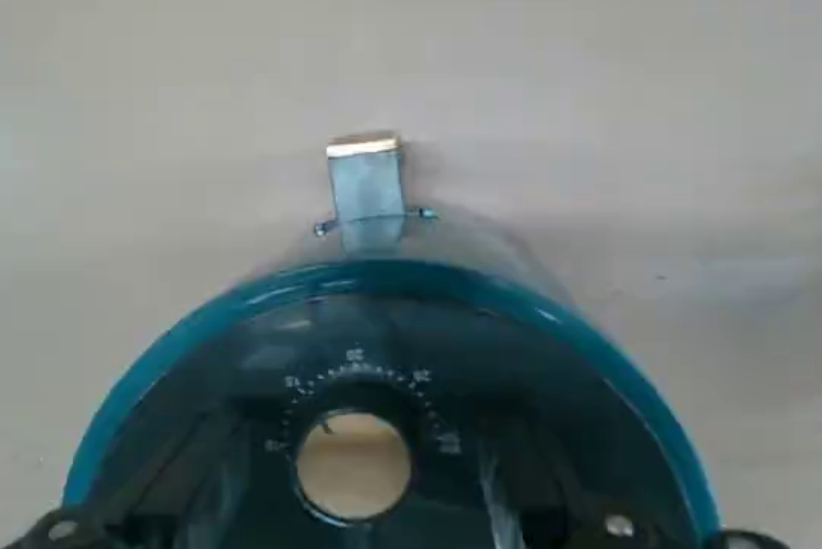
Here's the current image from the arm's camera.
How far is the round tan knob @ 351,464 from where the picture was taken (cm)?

15.3

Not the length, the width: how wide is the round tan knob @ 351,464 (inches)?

1.2

